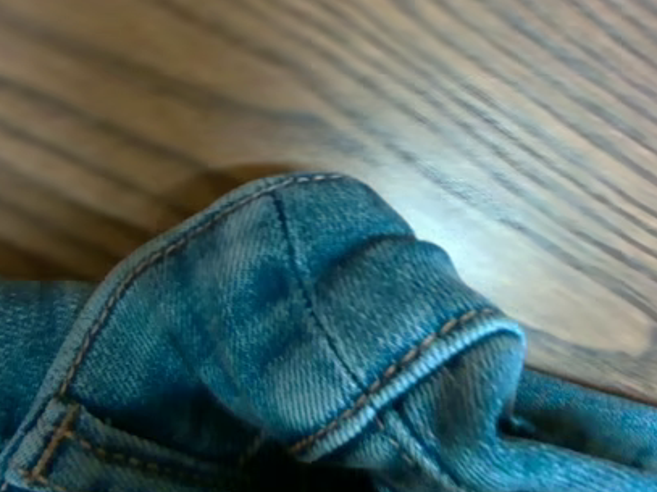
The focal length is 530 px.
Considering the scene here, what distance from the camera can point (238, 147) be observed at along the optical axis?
95 mm

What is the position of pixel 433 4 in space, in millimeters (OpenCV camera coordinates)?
(19, -44, 98)

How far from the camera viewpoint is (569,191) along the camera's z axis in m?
0.105

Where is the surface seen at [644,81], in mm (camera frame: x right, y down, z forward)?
(62, -32, 105)

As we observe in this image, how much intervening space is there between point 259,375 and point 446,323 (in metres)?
0.030

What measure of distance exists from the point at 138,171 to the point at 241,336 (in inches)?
1.41

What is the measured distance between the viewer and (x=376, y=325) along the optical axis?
82mm

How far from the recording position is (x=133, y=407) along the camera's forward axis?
0.277ft

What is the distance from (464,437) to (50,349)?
0.229ft

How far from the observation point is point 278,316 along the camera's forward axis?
8.3cm

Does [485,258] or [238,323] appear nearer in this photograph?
[238,323]

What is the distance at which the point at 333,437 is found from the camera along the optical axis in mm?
78

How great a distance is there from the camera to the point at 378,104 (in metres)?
0.098

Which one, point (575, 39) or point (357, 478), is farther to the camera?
point (575, 39)

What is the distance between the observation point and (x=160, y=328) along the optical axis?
85 mm

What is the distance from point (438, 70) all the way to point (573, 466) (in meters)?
0.077

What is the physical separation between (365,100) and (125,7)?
45 mm

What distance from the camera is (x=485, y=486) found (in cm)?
8.6

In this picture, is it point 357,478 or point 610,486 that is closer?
point 357,478

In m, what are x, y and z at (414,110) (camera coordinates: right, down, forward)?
(0.016, -0.025, 0.099)

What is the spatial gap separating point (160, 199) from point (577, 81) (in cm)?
8.2
